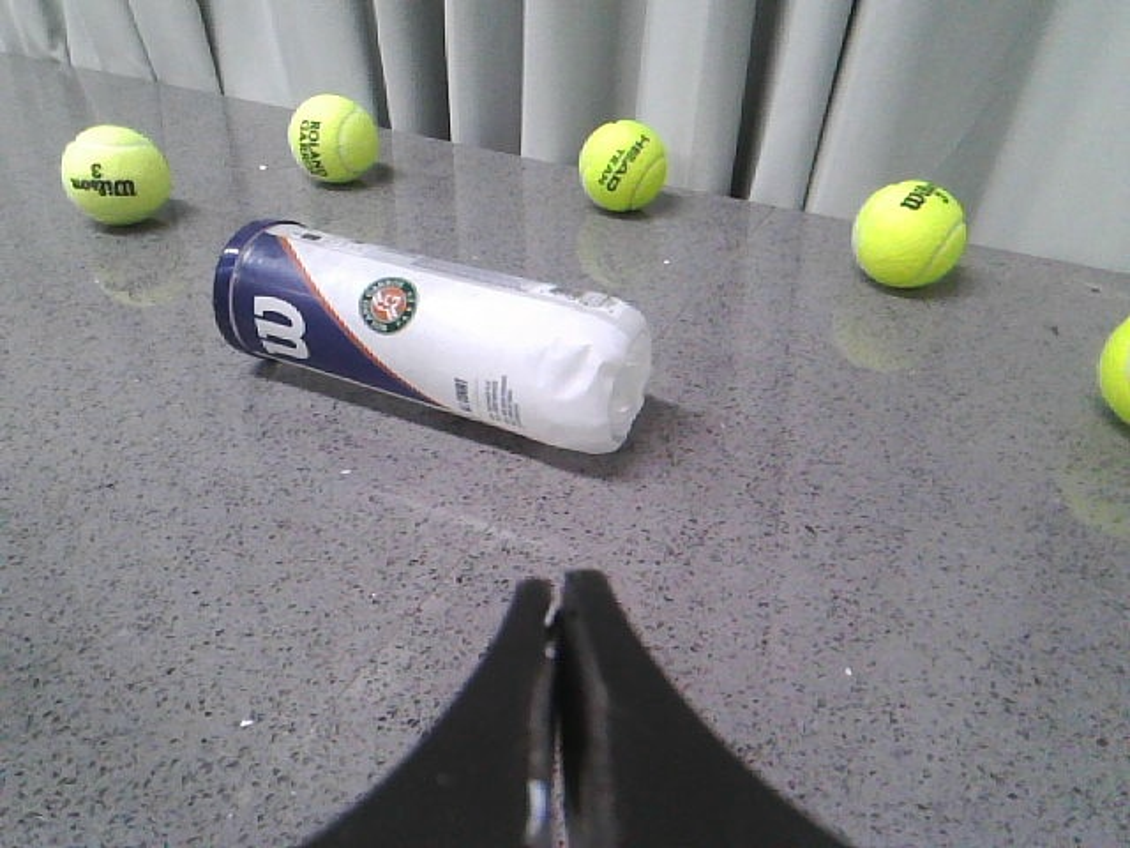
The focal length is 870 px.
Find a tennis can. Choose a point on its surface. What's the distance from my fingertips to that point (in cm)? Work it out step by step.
Where the fingertips would meet: at (581, 642), depth ≈ 11.7 cm
Tennis can: at (433, 334), depth ≈ 40.1 cm
Forward = object depth − fingertip depth = 40.1 − 11.7 = 28.4 cm
Right of the fingertips ≈ -6.1 cm
Down from the fingertips ≈ -6.4 cm
Distance = √(forward² + right² + down²) = √(28.4² + (-6.1)² + (-6.4)²) = 29.7 cm
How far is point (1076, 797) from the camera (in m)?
0.279
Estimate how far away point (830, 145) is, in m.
0.654
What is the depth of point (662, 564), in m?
0.361
